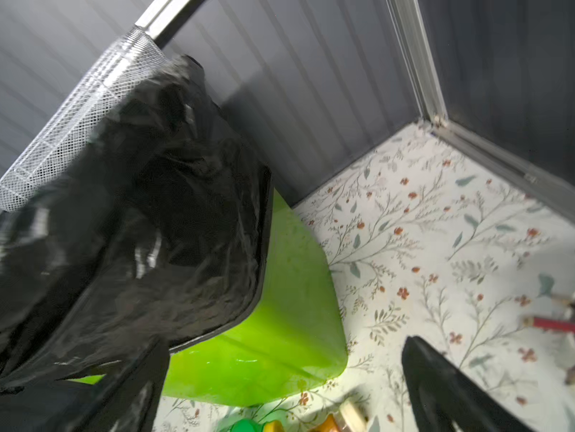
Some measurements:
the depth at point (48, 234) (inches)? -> 4.3
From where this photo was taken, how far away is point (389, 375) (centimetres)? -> 31.7
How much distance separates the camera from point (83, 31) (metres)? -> 0.400
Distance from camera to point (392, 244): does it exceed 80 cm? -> Nope.
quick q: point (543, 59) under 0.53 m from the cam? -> Yep.
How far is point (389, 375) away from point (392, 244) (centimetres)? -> 18.5
